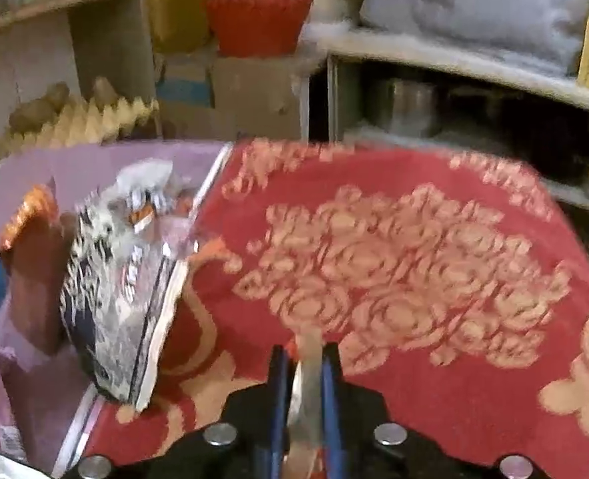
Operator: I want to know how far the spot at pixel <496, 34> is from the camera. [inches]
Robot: 24.7 inches
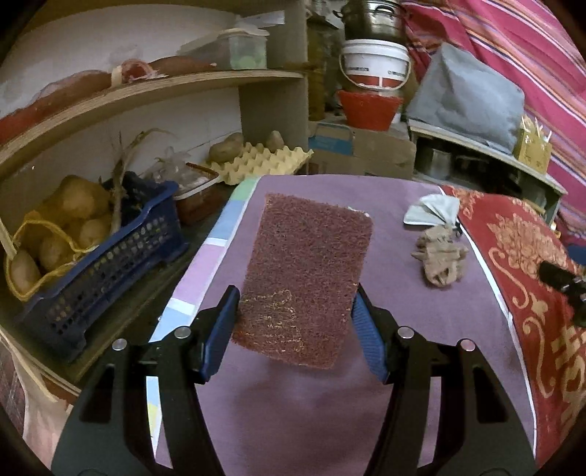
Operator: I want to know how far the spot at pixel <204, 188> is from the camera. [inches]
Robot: 16.3 inches
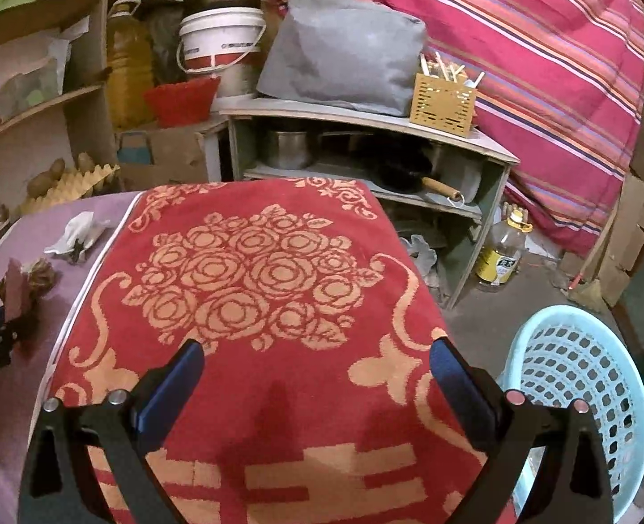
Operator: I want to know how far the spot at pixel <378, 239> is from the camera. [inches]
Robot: 11.4 inches
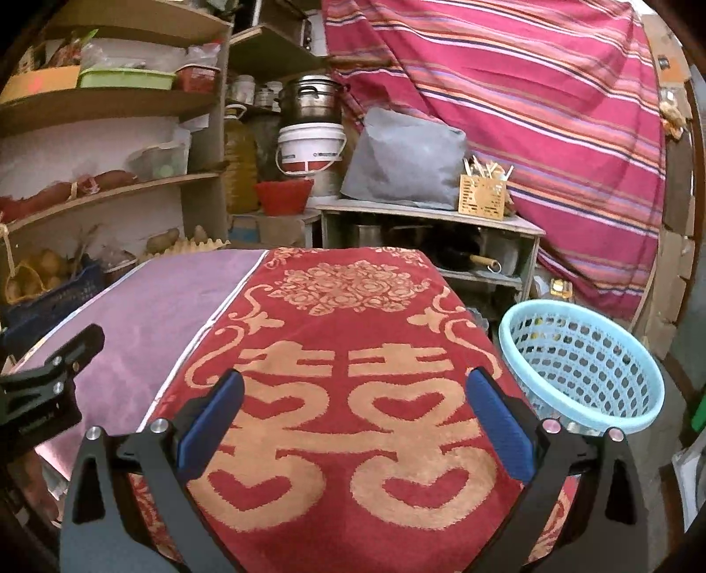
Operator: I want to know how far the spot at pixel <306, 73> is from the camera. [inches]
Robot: 42.1 inches
